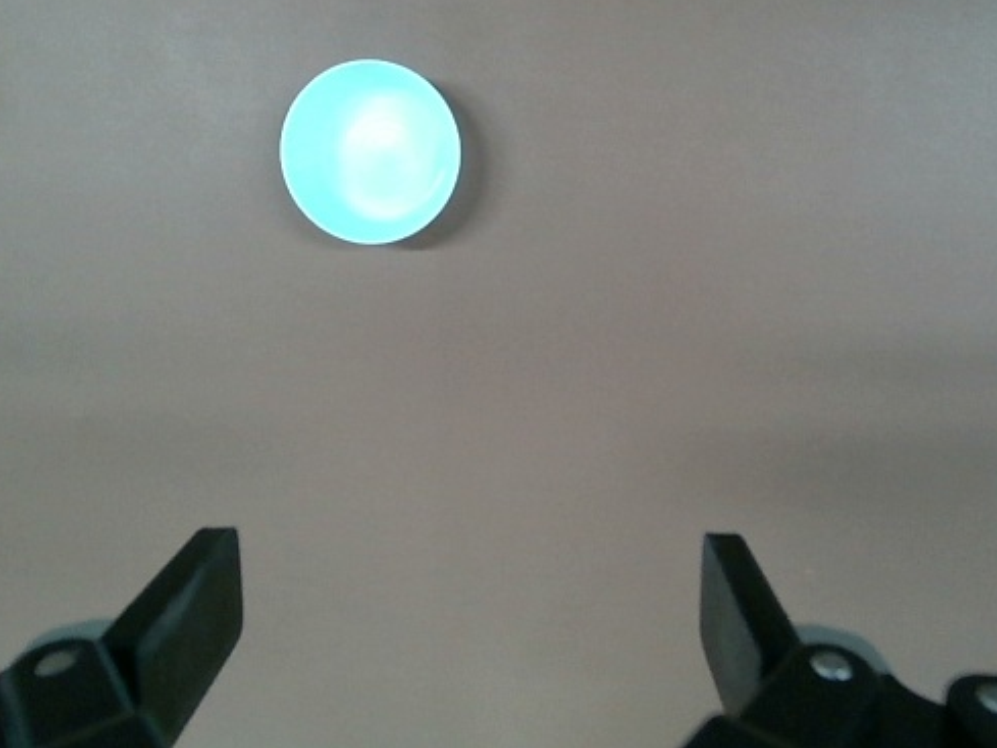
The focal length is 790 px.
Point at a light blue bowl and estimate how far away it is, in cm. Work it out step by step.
Position in the image: (370, 133)
Endpoints: (370, 60), (370, 243)
Apparent size = 243 − 60 = 183 px
Physical size ≈ 12.4 cm
Distance from the camera = focal length × physical size ÷ apparent size = 790 × 12.4 ÷ 183 = 53.5 cm
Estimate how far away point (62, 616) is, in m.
0.612
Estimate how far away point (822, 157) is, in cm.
54.5
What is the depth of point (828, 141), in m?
0.544
